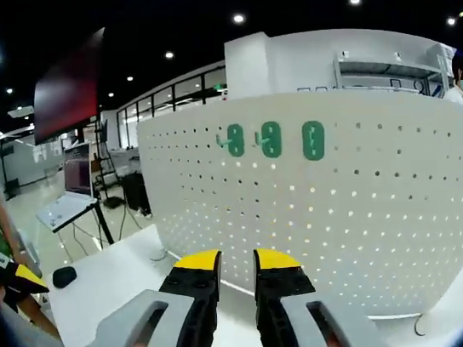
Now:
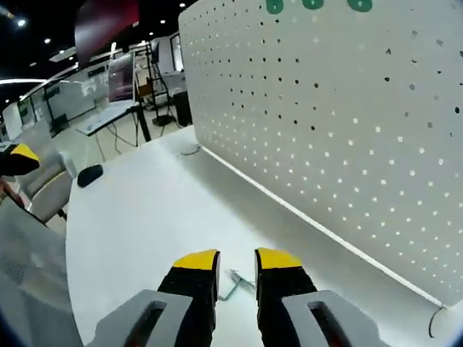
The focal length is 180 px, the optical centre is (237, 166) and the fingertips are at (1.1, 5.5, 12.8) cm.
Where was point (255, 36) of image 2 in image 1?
[218, 173]
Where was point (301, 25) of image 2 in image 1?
[261, 170]
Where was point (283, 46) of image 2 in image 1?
[244, 187]
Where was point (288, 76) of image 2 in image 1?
[250, 210]
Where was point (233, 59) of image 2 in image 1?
[196, 187]
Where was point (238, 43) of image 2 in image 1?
[201, 175]
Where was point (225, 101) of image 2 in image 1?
[190, 222]
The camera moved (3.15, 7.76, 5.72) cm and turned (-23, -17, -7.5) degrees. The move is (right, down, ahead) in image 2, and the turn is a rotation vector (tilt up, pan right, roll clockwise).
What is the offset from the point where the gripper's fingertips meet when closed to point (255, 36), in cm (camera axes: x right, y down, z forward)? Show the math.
In image 1: (218, 173)
Lens distortion: too large to triangulate
Depth by eye ≈ 19.3 cm
Right of the camera ≈ 2.5 cm
Down from the camera ≈ -17.3 cm
Offset = (right, down, depth) - fingertips = (2.5, -17.3, 19.3) - (1.1, 5.5, 12.8) = (1.4, -22.8, 6.5) cm
Between the fingers? no
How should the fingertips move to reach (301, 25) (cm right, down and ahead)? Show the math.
In image 1: (261, 170)
Lens distortion: too large to triangulate
Depth by eye ≈ 14.0 cm
Right of the camera ≈ 6.9 cm
Down from the camera ≈ -15.1 cm
Offset = (right, down, depth) - fingertips = (6.9, -15.1, 14.0) - (1.1, 5.5, 12.8) = (5.8, -20.6, 1.2) cm
Between the fingers? no
